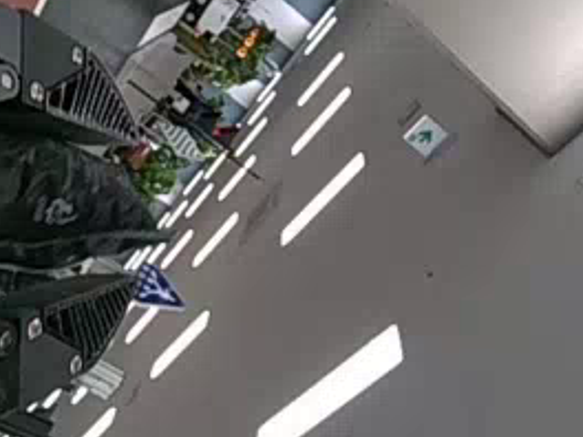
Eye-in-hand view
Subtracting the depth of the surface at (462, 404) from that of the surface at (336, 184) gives 234 centimeters.
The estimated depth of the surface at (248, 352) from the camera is 395 centimeters.
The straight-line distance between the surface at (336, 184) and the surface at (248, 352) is 163 centimeters.
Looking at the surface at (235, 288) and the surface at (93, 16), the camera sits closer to the surface at (93, 16).
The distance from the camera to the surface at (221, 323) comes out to 478 centimeters.
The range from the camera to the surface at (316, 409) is 272 centimeters.
